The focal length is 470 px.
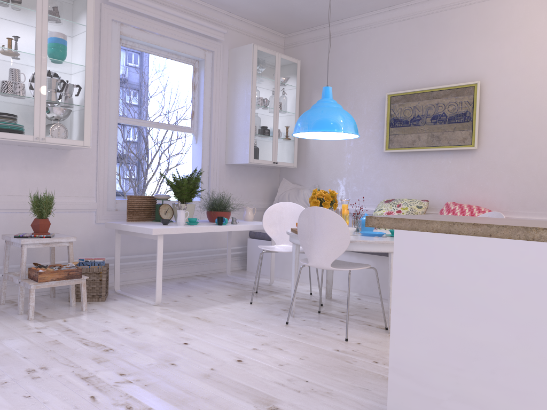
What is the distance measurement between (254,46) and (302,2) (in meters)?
0.67

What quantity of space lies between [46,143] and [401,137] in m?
3.34

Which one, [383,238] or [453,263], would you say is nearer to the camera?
[453,263]

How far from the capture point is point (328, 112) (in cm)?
373

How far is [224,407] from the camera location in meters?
2.03

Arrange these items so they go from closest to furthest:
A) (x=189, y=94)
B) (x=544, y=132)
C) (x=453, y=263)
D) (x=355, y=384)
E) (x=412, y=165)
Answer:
(x=453, y=263), (x=355, y=384), (x=544, y=132), (x=412, y=165), (x=189, y=94)

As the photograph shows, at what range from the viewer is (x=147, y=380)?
2.27 metres

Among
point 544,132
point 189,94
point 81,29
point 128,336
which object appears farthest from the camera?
point 189,94

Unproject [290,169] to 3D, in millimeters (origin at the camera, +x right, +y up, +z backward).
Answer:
(214, 453, -6038)

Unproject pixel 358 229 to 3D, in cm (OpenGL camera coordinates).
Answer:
(66, -19, -367)

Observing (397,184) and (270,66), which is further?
(270,66)

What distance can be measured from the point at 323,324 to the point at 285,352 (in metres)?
0.69

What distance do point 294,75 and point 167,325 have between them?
3.56 meters

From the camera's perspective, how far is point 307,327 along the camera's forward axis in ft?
10.8

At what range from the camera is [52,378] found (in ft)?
7.43

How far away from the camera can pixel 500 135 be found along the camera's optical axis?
432 centimetres

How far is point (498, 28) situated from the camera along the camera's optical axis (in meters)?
4.34

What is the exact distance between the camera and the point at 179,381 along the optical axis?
2274mm

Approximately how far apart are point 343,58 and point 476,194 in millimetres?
2199

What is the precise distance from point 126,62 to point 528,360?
14.2ft

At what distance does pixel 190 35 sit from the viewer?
5014 millimetres

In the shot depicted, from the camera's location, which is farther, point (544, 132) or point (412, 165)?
point (412, 165)

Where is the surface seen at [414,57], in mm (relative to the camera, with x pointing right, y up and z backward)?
(1455, 1527, -4897)
